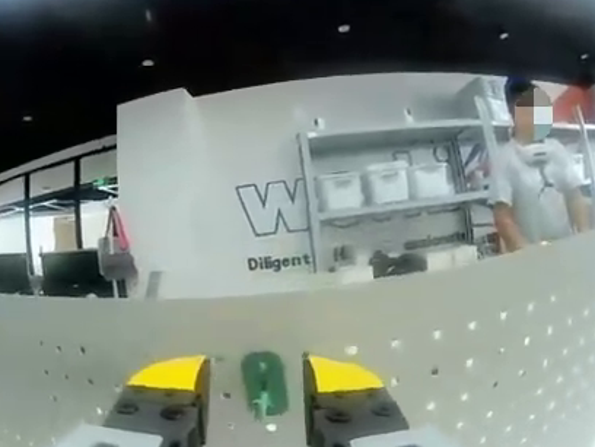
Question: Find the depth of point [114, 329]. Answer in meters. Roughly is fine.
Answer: around 0.16 meters

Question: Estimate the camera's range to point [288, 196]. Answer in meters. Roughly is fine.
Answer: around 2.70 meters

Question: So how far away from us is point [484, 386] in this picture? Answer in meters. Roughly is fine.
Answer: around 0.16 meters

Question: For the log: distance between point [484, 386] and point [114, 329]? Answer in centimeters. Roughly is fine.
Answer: around 25 centimeters

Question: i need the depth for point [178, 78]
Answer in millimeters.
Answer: around 2493 millimeters

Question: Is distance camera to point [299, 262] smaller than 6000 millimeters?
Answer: yep

